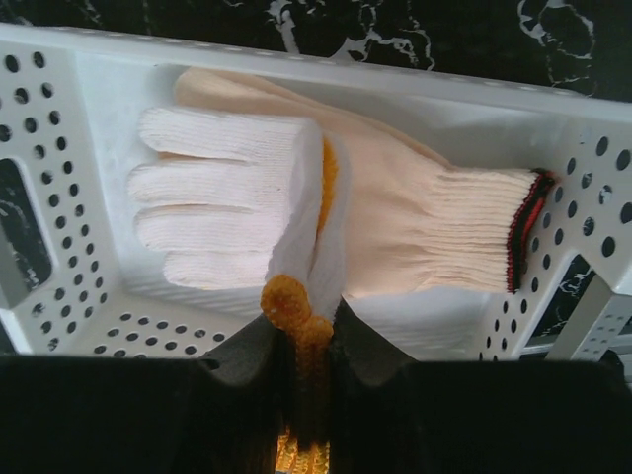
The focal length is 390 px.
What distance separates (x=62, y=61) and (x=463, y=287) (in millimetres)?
256

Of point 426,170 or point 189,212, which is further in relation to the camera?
point 189,212

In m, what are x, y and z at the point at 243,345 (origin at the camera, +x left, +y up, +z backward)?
(0.016, -0.023, -0.085)

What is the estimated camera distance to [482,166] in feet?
0.688

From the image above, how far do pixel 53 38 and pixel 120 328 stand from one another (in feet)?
0.685

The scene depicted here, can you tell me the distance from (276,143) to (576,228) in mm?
146

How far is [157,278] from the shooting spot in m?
0.293

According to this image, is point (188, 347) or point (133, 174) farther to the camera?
point (188, 347)

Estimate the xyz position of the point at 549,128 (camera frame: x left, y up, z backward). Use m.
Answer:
(-0.118, 0.057, -0.194)

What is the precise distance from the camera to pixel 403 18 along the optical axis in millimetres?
181

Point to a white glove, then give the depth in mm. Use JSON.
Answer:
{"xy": [231, 197], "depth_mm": 213}

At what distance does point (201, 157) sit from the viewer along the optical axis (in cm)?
20.4

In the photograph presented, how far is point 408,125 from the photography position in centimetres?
20.4

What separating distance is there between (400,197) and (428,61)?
0.069m

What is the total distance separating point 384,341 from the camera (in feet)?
0.293

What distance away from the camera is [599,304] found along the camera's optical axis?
152mm

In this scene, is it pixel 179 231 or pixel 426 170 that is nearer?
pixel 426 170

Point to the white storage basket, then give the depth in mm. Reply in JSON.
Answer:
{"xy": [53, 188], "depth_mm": 220}

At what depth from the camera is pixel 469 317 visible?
26.7cm
